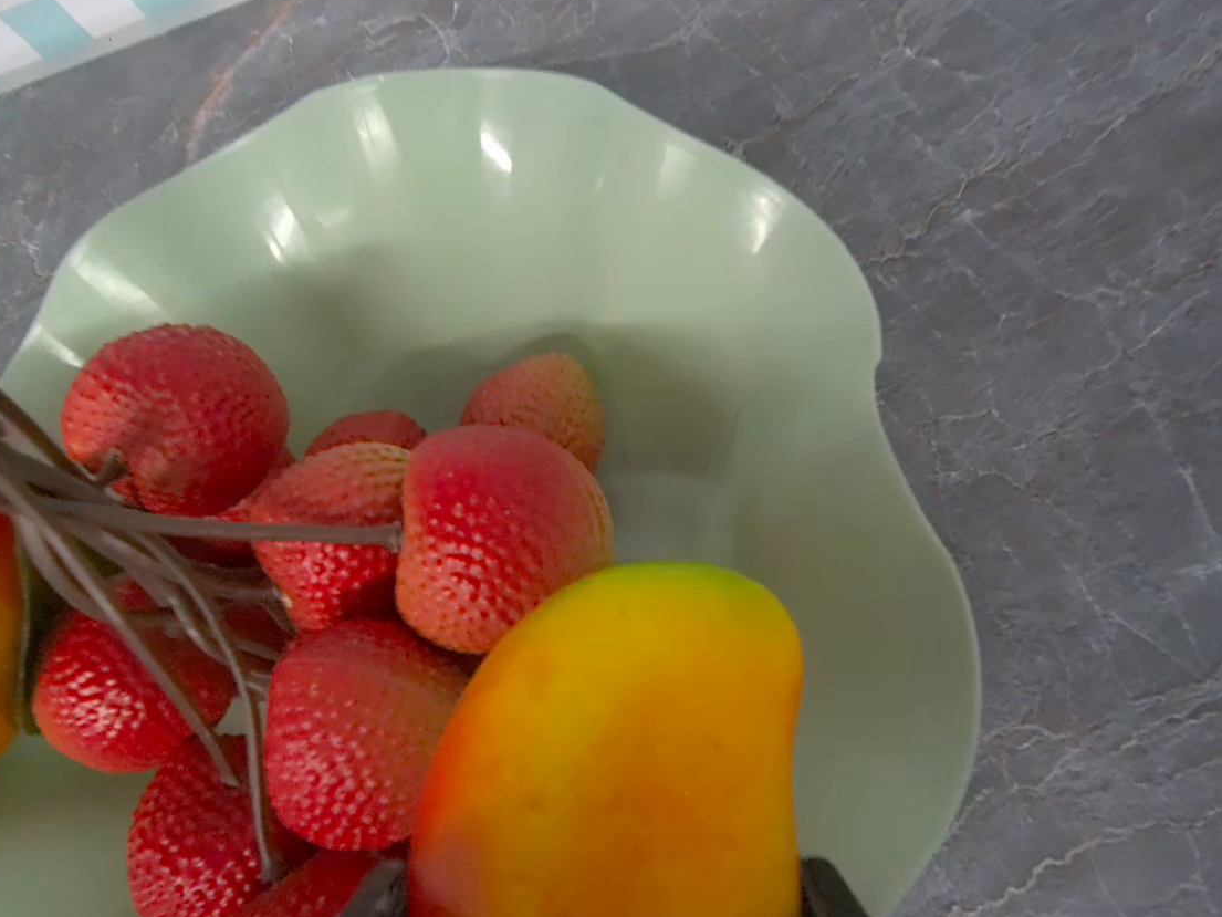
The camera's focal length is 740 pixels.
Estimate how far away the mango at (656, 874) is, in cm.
8.2
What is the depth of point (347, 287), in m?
0.20
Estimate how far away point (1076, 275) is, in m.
0.18
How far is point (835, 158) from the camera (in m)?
0.21
